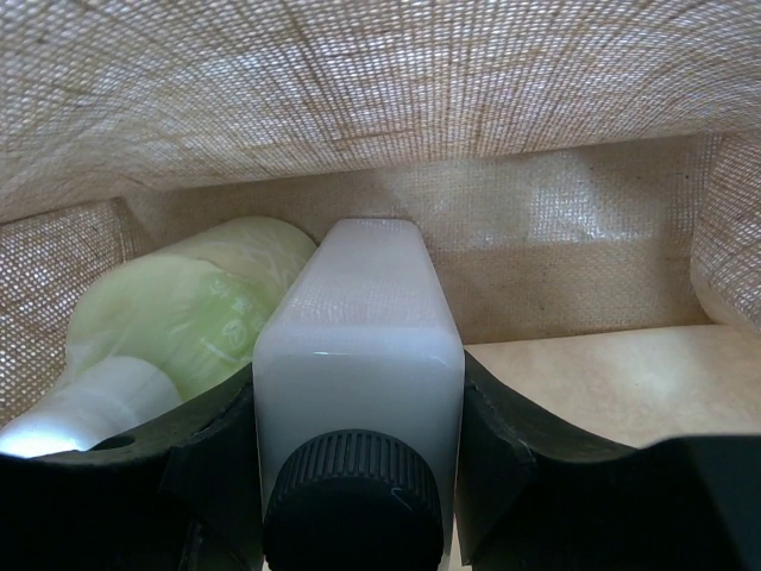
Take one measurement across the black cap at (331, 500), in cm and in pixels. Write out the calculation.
Physical size ≈ 3.2 cm
Edge pixels: (270, 500), (439, 500)
Apparent size = 439 − 270 = 169 px
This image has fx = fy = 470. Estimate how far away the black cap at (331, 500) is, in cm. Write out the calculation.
Distance = focal length × physical size / apparent size = 470 × 3.2 / 169 = 8.9 cm
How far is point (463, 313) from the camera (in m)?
0.242
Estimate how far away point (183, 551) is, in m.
0.069
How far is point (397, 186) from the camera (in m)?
0.222
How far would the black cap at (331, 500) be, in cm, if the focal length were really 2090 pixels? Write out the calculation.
Distance = focal length × physical size / apparent size = 2090 × 3.2 / 169 = 39.6 cm
